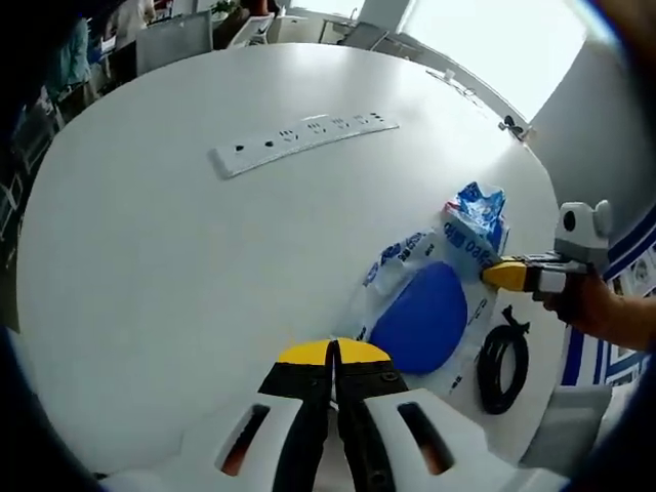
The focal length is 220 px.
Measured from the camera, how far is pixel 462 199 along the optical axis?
0.853 ft

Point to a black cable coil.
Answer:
[502, 361]

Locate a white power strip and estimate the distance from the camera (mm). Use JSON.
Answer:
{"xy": [302, 138], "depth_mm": 236}

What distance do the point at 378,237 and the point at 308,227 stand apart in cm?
6.5

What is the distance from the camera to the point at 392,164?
257 mm

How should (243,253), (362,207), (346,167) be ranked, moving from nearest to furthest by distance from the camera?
(243,253)
(362,207)
(346,167)

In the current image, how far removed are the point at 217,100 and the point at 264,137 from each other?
142 mm

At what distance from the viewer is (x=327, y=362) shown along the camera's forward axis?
8.2 centimetres

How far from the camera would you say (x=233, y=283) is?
0.475 ft

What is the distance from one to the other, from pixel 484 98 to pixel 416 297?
2.396 meters

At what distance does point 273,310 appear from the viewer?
145mm

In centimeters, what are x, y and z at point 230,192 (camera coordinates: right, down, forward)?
(-9.5, -4.8, 17.8)

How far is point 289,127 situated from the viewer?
0.242 meters

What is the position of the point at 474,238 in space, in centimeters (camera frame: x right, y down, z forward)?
(14.8, -0.7, 19.4)

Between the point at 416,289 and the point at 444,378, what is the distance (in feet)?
0.282

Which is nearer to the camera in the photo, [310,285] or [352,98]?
[310,285]

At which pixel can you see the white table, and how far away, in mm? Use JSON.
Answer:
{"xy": [154, 256], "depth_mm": 132}

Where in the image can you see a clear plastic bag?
(420,318)

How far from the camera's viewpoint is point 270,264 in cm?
15.9

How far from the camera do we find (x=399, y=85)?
0.473 m

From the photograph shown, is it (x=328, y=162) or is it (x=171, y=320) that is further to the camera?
(x=328, y=162)
